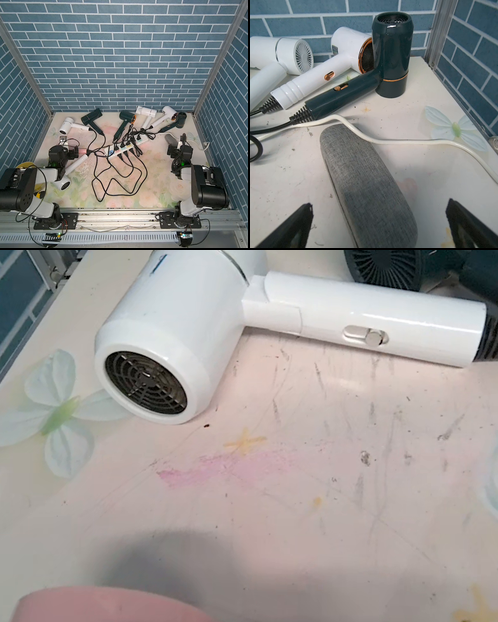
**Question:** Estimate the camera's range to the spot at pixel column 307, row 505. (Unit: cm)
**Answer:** 20.3

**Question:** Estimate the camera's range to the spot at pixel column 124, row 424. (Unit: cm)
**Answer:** 26.0

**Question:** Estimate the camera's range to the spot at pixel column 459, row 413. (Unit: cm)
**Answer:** 21.5

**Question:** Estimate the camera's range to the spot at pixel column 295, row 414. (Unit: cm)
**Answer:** 23.6

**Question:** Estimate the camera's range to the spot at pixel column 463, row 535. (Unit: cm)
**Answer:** 17.9

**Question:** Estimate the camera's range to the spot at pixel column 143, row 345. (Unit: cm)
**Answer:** 21.6

